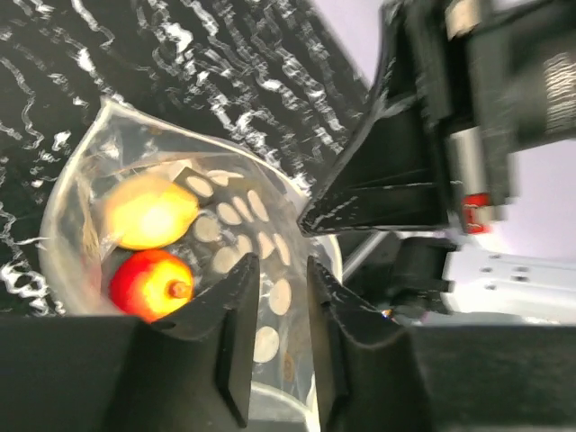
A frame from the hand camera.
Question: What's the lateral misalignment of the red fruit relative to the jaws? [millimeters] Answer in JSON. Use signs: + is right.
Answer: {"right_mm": -122}

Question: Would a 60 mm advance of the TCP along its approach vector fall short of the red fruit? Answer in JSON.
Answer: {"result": true}

